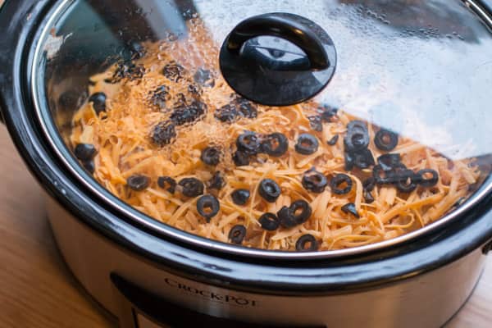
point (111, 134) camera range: 24.4 inches
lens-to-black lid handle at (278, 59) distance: 24.3 inches
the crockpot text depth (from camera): 22.1 inches
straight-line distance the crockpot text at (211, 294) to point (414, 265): 4.4 inches
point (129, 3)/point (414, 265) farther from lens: point (129, 3)
